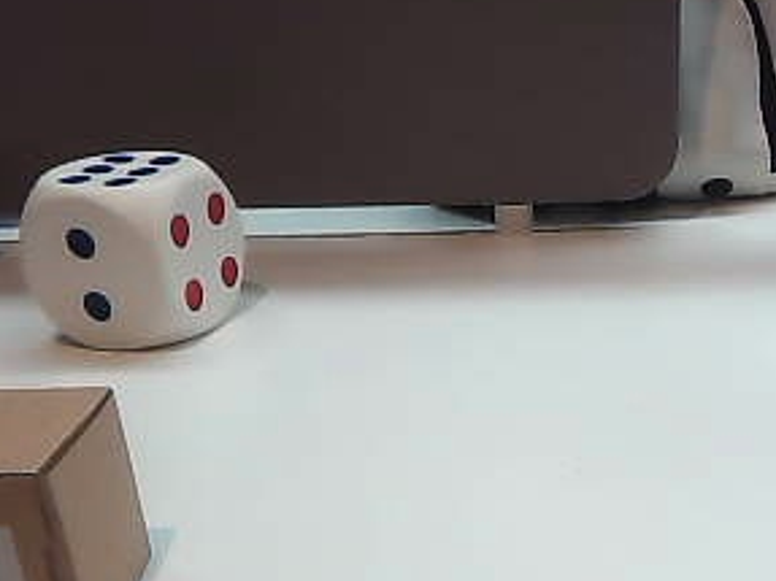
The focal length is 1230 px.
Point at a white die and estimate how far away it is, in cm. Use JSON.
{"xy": [133, 236], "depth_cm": 58.8}
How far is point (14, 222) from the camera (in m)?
0.78
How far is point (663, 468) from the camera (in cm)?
48.6
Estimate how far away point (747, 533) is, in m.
0.44
